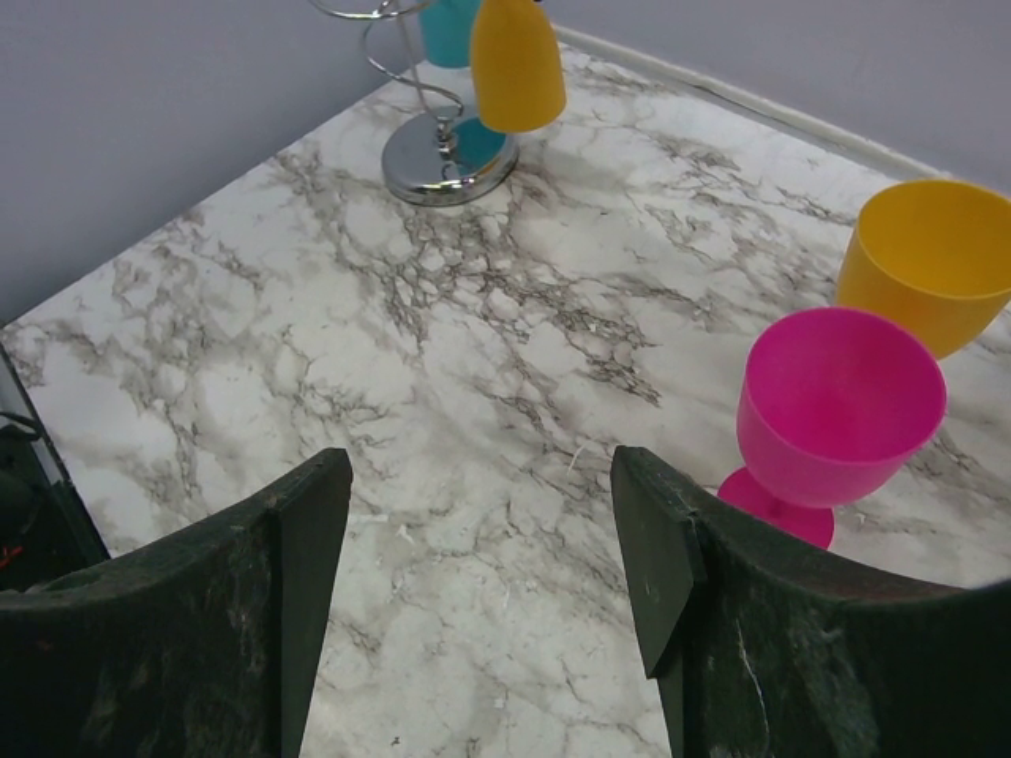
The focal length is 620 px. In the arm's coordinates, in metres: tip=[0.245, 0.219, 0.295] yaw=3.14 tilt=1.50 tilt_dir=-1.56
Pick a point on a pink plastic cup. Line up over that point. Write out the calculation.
Pink plastic cup: at (844, 395)
Where the gripper would land: (562, 677)
Offset right in the image ≈ 0.165 m
Offset up in the image ≈ 0.107 m
Image right, in the arm's axes = (cos(yaw), sin(yaw)) = (cos(3.14), sin(3.14)) = (-1.000, 0.002)
Image up, in the arm's axes = (-sin(yaw), cos(yaw)) = (-0.002, -1.000)
Move = offset right * image right + offset up * image up = 0.165 * (-1.000, 0.002) + 0.107 * (-0.002, -1.000) = (-0.165, -0.107) m
New position = tip + move = (0.245, 0.219) + (-0.165, -0.107) = (0.080, 0.112) m
Length of the move = sqrt((-0.165)^2 + (-0.107)^2) = 0.197 m
Lined up already (within 0.02 m)? 0.197 >= 0.02, so no
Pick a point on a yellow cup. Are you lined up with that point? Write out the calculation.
Yellow cup: at (928, 256)
Where the gripper would land: (562, 677)
Offset right in the image ≈ 0.227 m
Offset up in the image ≈ 0.180 m
Image right, in the arm's axes = (cos(yaw), sin(yaw)) = (cos(3.14), sin(3.14)) = (-1.000, 0.002)
Image up, in the arm's axes = (-sin(yaw), cos(yaw)) = (-0.002, -1.000)
Move = offset right * image right + offset up * image up = 0.227 * (-1.000, 0.002) + 0.180 * (-0.002, -1.000) = (-0.227, -0.180) m
New position = tip + move = (0.245, 0.219) + (-0.227, -0.180) = (0.018, 0.039) m
Length of the move = sqrt((-0.227)^2 + (-0.180)^2) = 0.290 m
Lined up (within 0.02 m)? 0.290 >= 0.02, so no
